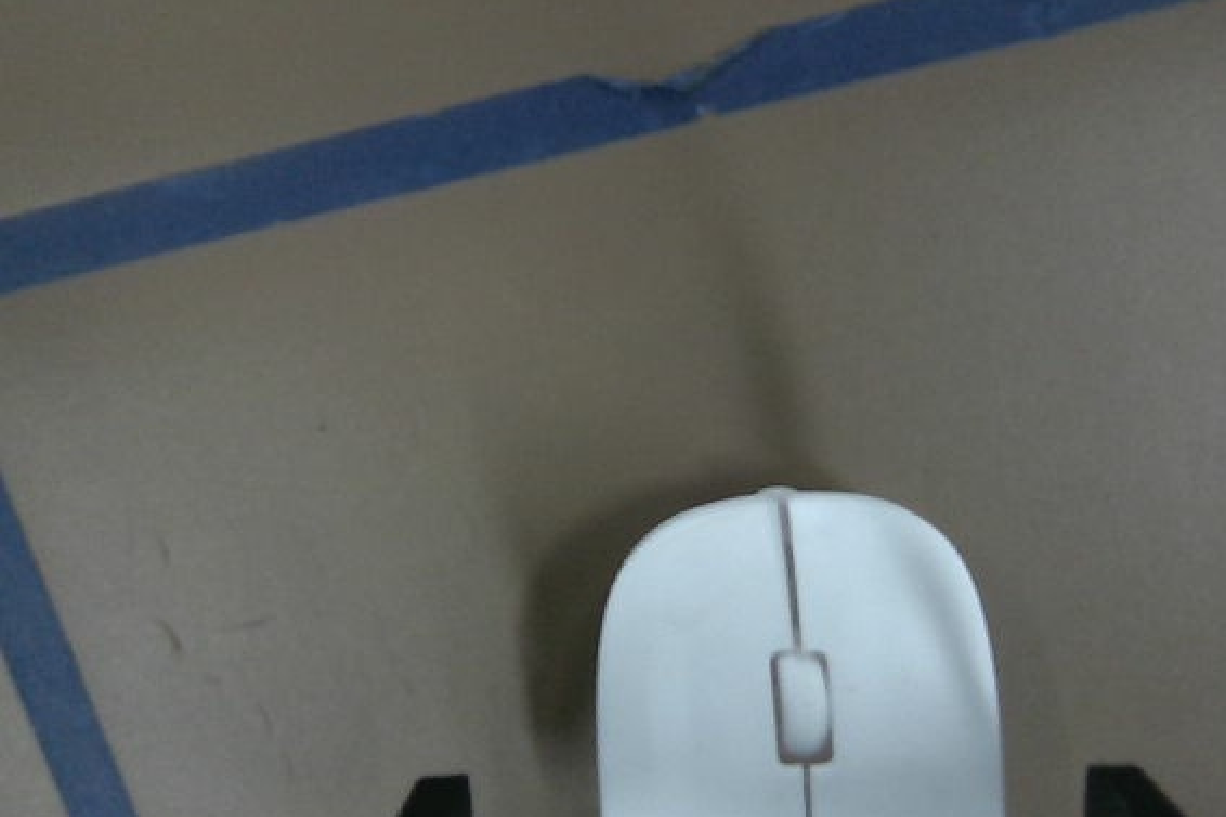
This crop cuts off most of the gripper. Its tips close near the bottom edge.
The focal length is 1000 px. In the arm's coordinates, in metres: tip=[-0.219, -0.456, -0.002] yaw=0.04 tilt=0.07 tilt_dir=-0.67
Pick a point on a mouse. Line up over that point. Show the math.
Mouse: at (802, 720)
Spot straight below the gripper: (774, 798)
Gap right in the image ≈ 0.002 m
Gap up in the image ≈ 0.022 m
Image right, in the arm's axes = (cos(yaw), sin(yaw)) = (cos(0.04), sin(0.04)) = (0.999, 0.040)
Image up, in the arm's axes = (-sin(yaw), cos(yaw)) = (-0.040, 0.999)
Move = gap right · image right + gap up · image up = 0.002 · (0.999, 0.040) + 0.022 · (-0.040, 0.999) = (0.001, 0.022) m
New position = tip + move = (-0.219, -0.456) + (0.001, 0.022) = (-0.218, -0.434) m
Distance to move = √(0.001² + 0.022²) = 0.022 m
Already lined up (within 0.02 m)? 0.022 ≥ 0.02, so no
